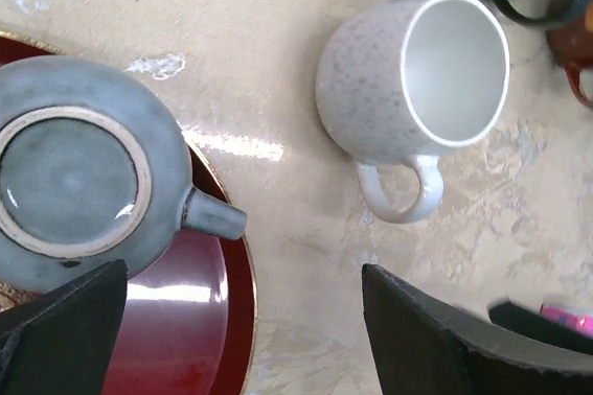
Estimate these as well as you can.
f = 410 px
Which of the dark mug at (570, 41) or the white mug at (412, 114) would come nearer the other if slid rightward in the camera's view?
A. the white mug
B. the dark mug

A. the white mug

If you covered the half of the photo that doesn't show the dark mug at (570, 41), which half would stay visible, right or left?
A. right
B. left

A. right

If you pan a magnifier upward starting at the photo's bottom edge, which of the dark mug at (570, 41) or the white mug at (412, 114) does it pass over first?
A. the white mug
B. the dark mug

A. the white mug

